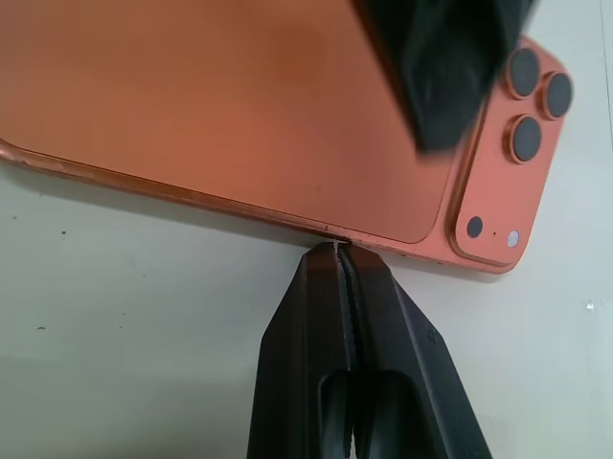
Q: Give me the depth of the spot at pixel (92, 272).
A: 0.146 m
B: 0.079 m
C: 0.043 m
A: B: 0.079 m
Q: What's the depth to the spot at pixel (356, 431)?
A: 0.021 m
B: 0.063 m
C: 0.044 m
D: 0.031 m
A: B: 0.063 m
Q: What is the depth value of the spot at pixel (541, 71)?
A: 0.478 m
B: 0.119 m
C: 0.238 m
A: B: 0.119 m
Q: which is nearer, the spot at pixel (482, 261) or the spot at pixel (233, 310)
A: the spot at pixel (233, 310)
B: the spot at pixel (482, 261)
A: A: the spot at pixel (233, 310)
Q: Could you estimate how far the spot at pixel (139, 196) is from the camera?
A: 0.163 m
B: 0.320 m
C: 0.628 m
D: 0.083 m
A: D: 0.083 m
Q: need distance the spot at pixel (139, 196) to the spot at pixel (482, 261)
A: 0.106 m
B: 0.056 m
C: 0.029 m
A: A: 0.106 m
